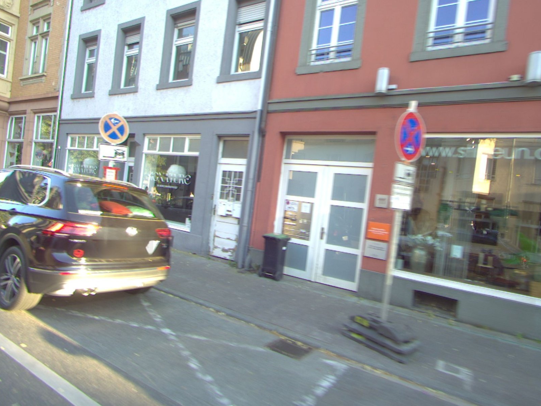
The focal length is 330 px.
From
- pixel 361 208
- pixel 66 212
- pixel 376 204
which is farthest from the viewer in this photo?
pixel 361 208

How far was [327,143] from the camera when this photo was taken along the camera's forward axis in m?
7.20

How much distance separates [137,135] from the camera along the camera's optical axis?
10246mm

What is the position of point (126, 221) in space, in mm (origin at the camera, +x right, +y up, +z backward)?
(-1773, -221, -4173)

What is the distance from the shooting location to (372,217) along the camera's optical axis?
6274mm

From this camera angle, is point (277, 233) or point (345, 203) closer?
point (345, 203)

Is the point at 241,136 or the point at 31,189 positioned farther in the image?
the point at 241,136

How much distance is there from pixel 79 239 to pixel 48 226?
15.1 inches

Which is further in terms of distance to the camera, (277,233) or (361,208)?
(277,233)

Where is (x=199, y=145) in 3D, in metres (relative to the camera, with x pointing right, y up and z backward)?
(-1.91, 1.49, -9.08)

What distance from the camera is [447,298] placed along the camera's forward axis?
17.8ft

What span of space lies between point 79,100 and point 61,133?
152 cm

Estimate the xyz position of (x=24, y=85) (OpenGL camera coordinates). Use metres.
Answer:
(-10.44, 4.77, -14.60)

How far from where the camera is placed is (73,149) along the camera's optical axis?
1230 centimetres

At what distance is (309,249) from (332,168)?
175cm

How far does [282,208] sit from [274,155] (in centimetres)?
118

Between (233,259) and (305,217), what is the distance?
6.93 feet

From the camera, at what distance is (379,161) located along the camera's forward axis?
6269mm

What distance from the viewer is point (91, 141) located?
11.8 metres

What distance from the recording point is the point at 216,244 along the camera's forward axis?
8.54 m

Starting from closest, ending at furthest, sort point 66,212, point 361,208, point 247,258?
point 66,212, point 361,208, point 247,258

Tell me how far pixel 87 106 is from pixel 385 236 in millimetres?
10964

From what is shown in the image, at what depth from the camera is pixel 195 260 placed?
323 inches
